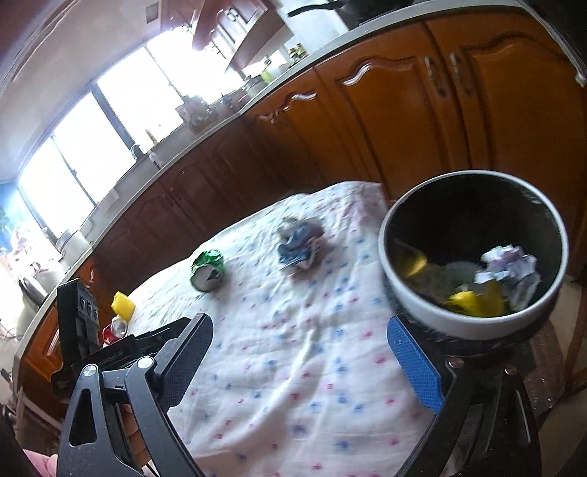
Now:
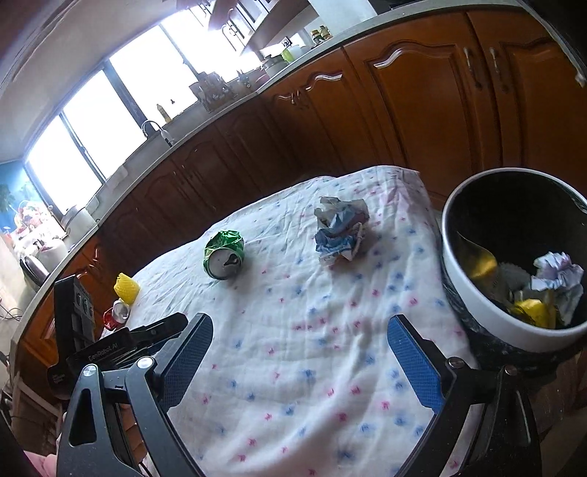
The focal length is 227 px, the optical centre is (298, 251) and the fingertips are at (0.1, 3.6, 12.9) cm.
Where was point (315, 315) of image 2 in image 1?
[278, 316]
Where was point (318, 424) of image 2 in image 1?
[276, 403]
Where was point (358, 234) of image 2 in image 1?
[312, 247]
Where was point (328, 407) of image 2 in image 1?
[285, 389]
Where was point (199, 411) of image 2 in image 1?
[188, 403]
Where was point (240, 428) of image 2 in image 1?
[220, 413]
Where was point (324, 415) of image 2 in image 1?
[281, 395]
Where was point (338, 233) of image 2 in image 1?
[296, 247]
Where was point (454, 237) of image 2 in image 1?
[391, 243]
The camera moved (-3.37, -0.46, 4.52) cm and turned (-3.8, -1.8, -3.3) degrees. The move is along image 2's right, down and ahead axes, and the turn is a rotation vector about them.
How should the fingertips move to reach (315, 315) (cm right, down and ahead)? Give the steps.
In image 1: (278, 316)
Lens distortion: small
Corrected for the turn = (278, 316) rotated by (3.8, 1.8, 3.3) degrees = (282, 299)
Parallax in x = 282 − 315 = -33 px
Pixels from centre = 282 − 298 = -16 px
Depth = (focal length × move right − pixels from centre × move ahead) ÷ parallax = (227 × (-3.37) − (-16) × 4.52) ÷ (-33) = (-764.99 − (-72.32)) ÷ (-33) = -692.67 ÷ (-33) = 21.0 cm
Right of the camera ≈ 1.6 cm
Down from the camera ≈ 6.1 cm
From the fingertips = (right, down, depth) − fingertips = (1.6, 6.1, 21.0) − (0.1, 3.6, 12.9) = (1.5, 2.5, 8.1) cm
Between the fingers? no
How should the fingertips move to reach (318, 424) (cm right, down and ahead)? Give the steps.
In image 1: (276, 403)
Lens distortion: too large to triangulate
Depth ≈ 12.3 cm
Right of the camera ≈ 1.4 cm
Down from the camera ≈ 12.0 cm
From the fingertips = (right, down, depth) − fingertips = (1.4, 12.0, 12.3) − (0.1, 3.6, 12.9) = (1.3, 8.4, -0.6) cm
Between the fingers? no
